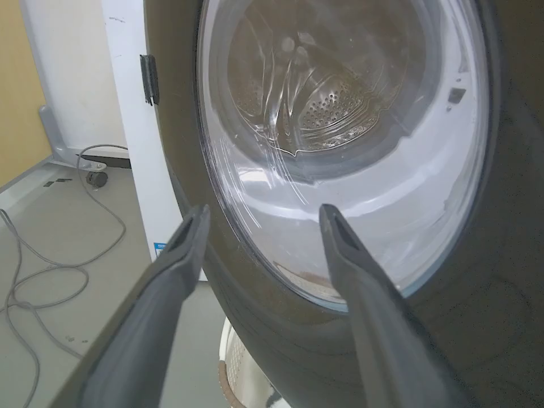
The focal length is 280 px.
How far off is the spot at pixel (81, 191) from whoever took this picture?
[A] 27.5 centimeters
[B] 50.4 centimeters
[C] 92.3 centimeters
[C] 92.3 centimeters
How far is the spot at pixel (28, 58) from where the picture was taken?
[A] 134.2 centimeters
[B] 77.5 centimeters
[B] 77.5 centimeters
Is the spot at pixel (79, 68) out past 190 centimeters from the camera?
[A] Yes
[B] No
[B] No
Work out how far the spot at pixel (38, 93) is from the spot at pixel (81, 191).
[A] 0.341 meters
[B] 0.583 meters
[A] 0.341 meters
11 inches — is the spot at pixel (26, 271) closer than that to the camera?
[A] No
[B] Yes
[A] No
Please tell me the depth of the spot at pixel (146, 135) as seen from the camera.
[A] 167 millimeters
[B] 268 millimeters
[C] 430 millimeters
[C] 430 millimeters
